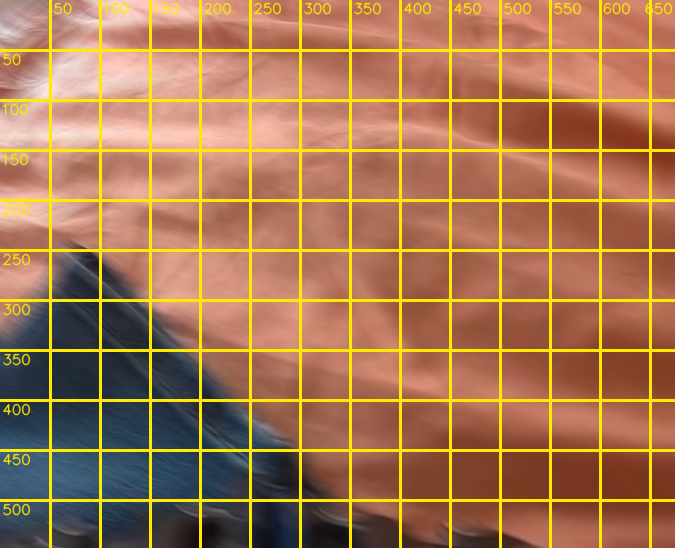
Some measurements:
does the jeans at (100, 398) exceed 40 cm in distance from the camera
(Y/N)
N
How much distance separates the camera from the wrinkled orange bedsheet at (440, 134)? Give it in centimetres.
around 24.4 cm
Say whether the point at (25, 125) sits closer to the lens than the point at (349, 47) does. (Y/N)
N
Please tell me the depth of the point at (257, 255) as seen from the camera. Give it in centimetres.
around 22.8 cm
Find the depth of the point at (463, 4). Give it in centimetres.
around 32.8 cm
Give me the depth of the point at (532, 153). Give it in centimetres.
around 22.7 cm
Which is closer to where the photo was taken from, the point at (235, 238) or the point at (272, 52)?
the point at (235, 238)
